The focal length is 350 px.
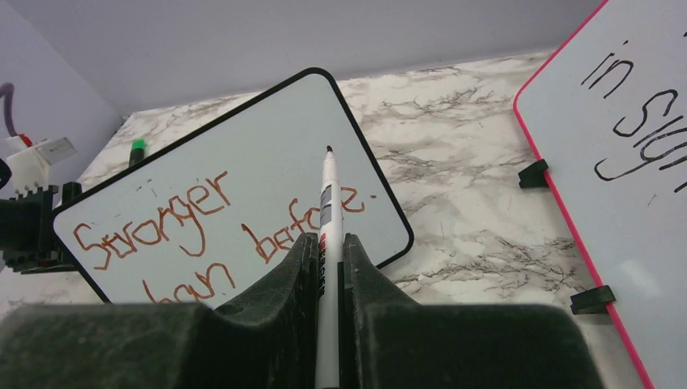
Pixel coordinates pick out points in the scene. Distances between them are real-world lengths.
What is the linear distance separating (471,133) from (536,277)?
0.720 ft

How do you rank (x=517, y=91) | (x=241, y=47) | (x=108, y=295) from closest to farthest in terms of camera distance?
(x=108, y=295)
(x=517, y=91)
(x=241, y=47)

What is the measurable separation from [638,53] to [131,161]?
0.775 m

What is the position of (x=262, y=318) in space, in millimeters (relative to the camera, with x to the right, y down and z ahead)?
(-15, 22, 63)

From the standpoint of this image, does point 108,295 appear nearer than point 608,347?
No

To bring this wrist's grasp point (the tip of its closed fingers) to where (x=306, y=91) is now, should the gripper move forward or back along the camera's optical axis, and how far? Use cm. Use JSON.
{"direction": "forward", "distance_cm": 17.8}

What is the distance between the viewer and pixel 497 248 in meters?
0.373

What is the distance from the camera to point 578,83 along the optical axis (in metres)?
0.380

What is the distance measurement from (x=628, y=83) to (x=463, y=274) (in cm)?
23.8

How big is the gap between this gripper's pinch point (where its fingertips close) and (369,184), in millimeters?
208

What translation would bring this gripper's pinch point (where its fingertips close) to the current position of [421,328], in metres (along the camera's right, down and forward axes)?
(0.012, -0.007, -0.117)

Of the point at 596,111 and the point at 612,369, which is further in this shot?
the point at 596,111

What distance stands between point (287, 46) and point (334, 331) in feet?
2.095

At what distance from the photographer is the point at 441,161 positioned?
47.0 cm

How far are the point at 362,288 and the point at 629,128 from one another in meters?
0.346

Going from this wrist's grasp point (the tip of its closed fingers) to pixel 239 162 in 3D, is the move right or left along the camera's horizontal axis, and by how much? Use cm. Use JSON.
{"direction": "left", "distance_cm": 9.5}

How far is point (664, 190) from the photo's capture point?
0.270 m

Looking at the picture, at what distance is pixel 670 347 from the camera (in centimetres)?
23.8

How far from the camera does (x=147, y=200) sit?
1.071 ft

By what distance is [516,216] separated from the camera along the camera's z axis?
1.275ft

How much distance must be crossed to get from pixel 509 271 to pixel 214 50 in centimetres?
64.6

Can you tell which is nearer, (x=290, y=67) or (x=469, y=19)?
(x=469, y=19)

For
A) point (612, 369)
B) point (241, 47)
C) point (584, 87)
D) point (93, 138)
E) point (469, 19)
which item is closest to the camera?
point (612, 369)

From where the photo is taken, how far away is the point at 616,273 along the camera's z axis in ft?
0.931

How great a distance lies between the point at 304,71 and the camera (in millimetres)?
326

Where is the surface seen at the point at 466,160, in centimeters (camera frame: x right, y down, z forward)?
(15.7, -4.7, 45.9)

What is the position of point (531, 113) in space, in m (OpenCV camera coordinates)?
(0.230, -0.102, 0.432)
